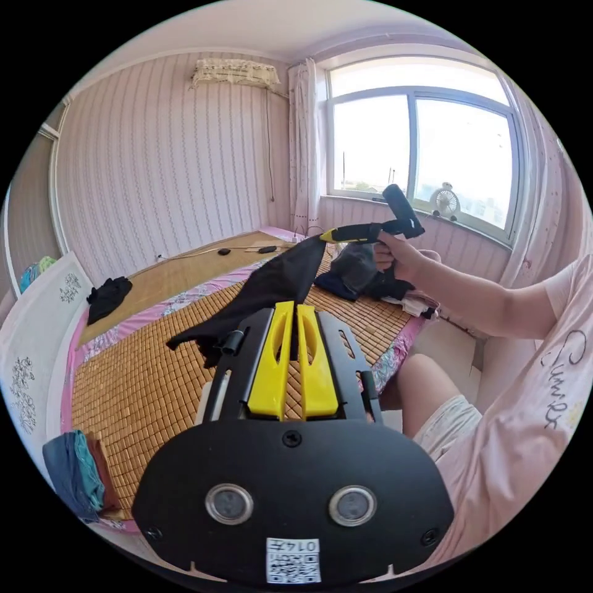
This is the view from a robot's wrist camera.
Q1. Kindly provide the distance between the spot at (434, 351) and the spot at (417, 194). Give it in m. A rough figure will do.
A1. 1.44 m

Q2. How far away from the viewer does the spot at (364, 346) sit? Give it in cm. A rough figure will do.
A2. 62 cm

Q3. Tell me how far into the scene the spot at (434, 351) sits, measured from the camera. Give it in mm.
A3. 1194 mm

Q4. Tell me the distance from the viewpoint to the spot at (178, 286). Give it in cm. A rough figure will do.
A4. 103 cm

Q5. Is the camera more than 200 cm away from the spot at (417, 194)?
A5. no

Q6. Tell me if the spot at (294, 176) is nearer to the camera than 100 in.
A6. yes

